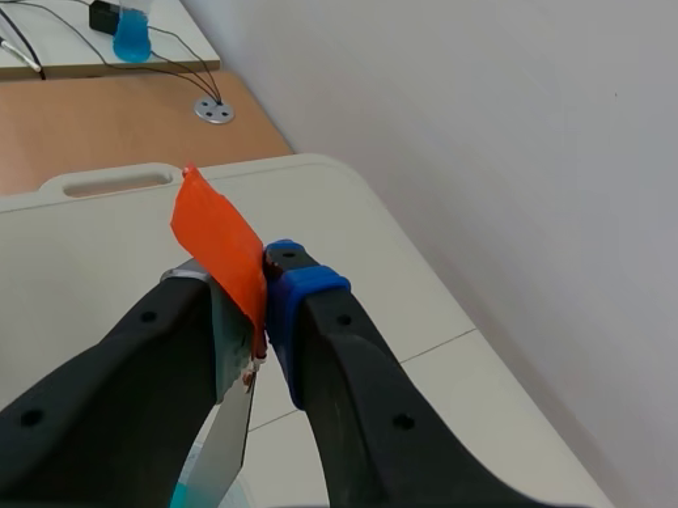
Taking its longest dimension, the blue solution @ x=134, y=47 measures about 9 centimetres.
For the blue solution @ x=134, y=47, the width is 6 centimetres.
